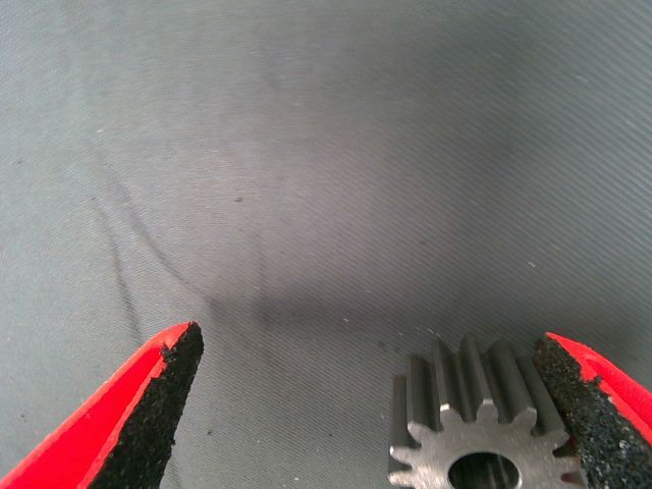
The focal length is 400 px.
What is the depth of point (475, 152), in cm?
8.3
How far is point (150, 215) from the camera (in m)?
0.101
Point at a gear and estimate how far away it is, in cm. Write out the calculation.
Position in the image: (481, 415)
Opposite edges: (392, 412), (556, 412)
Apparent span = 556 - 392 = 164 px
Actual span ≈ 3.3 cm
Distance = focal length · actual span / apparent span = 400 · 3.3 / 164 = 8.0 cm
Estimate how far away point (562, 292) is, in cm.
9.2
